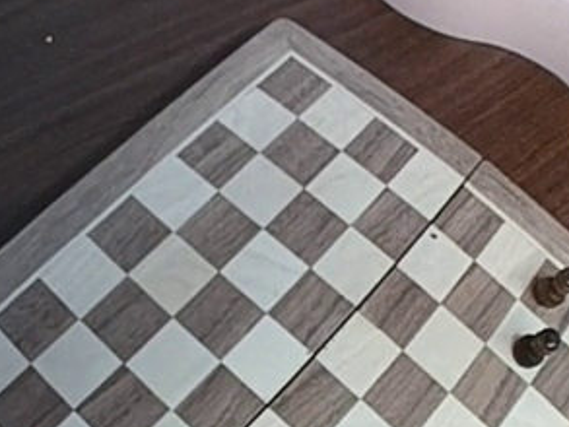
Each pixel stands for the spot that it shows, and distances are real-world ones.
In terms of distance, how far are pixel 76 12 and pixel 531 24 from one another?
0.30 meters

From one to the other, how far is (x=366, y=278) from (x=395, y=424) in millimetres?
70

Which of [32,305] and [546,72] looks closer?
[32,305]

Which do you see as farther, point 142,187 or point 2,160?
point 2,160

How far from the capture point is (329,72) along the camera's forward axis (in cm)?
36.2

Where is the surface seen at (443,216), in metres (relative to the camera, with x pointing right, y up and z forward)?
(0.081, -0.001, 0.328)

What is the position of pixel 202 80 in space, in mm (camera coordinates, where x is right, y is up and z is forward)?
(-44, 73, 352)

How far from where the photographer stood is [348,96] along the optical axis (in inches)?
14.01

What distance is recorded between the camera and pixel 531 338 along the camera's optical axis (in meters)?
0.29

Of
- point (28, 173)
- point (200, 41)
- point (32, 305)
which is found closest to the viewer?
point (32, 305)

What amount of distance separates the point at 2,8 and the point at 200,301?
0.26 metres

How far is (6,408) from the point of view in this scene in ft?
0.86

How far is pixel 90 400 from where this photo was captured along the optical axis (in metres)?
0.27

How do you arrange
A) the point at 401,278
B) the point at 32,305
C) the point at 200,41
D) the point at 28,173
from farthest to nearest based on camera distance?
the point at 200,41
the point at 28,173
the point at 401,278
the point at 32,305

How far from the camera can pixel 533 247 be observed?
326 millimetres

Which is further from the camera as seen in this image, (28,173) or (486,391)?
(28,173)

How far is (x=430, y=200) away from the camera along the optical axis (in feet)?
1.09

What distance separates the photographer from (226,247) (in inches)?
12.16

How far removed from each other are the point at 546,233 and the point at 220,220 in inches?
6.77

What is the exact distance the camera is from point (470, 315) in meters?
0.31

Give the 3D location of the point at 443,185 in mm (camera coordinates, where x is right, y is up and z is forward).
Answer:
(83, 15, 336)

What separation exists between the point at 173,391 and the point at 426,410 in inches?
4.49

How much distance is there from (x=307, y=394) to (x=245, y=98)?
0.525 feet
